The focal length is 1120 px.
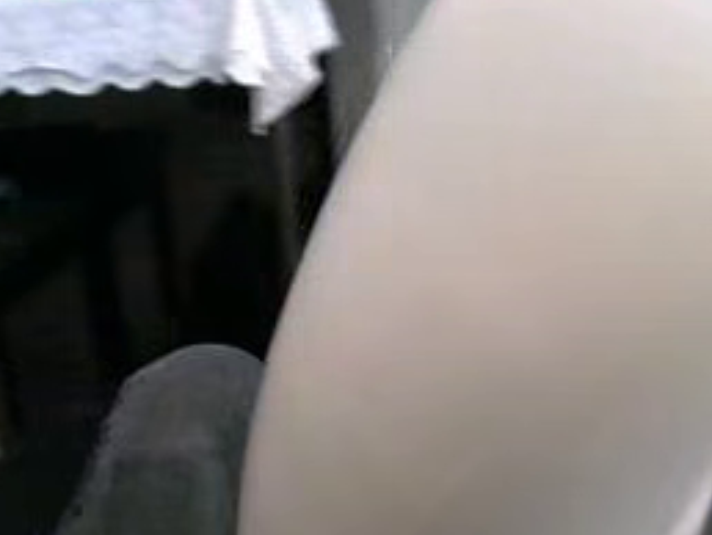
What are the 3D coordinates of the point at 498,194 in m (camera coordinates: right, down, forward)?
(0.008, -0.004, 0.066)

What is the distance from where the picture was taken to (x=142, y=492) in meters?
0.063

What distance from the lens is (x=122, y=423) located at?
0.081 m

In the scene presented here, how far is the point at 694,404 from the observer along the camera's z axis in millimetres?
69

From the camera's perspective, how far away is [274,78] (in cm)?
120.5

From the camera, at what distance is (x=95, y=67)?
125.8 cm

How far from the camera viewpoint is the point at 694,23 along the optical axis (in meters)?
0.062

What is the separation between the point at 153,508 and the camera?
61 millimetres

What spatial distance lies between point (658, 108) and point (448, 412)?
0.020m

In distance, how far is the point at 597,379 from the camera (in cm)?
6.7

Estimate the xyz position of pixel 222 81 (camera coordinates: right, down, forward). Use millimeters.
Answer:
(-148, -200, 1232)

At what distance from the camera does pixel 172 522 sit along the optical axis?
6.0 centimetres

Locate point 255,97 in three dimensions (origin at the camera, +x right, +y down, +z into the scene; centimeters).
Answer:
(-11.0, -17.9, 121.4)

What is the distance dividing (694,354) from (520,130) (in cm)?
1.7
